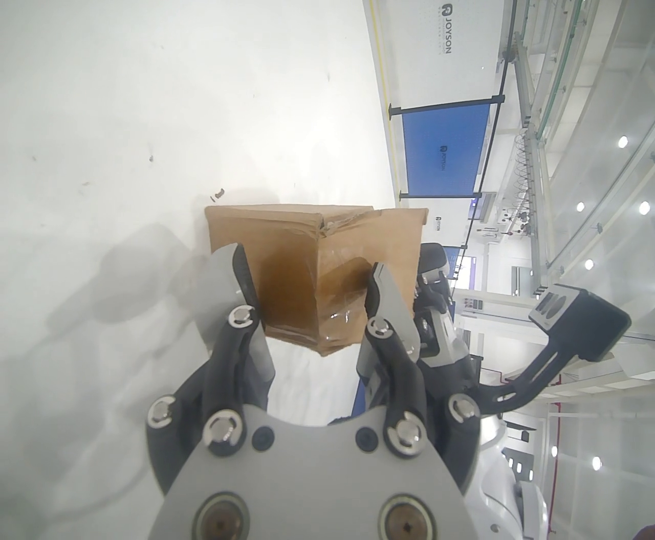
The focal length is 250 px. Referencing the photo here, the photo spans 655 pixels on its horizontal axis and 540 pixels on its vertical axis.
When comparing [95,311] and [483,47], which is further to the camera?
[483,47]

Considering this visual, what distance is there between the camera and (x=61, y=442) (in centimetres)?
9.1

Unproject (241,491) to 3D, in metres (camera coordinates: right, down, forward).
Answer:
(-0.016, 0.048, 0.050)

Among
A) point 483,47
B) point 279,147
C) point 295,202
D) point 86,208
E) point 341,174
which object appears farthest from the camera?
point 483,47

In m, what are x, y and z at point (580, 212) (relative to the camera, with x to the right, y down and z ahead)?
(5.197, -1.134, 4.478)

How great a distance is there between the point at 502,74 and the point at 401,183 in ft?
6.150

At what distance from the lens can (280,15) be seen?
0.174m

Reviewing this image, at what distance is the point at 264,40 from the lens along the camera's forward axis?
164 mm

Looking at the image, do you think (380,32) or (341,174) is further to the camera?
(380,32)

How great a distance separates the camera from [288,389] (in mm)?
262

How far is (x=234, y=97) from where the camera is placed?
149mm

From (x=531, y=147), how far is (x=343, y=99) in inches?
253.92

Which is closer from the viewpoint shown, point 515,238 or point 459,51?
point 459,51

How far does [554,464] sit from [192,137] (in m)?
7.708

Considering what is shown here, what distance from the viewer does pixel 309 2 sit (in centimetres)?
20.6

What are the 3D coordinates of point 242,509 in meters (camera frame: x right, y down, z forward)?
(-0.016, 0.050, 0.048)

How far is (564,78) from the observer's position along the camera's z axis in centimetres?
365.3

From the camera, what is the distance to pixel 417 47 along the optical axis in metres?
2.334

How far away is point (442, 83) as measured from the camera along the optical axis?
2.527m

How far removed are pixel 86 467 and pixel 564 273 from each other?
6.871m

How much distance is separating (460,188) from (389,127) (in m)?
1.531

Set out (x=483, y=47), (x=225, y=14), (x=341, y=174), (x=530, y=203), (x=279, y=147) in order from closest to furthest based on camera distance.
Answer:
(x=225, y=14) < (x=279, y=147) < (x=341, y=174) < (x=483, y=47) < (x=530, y=203)

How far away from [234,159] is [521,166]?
6595 mm
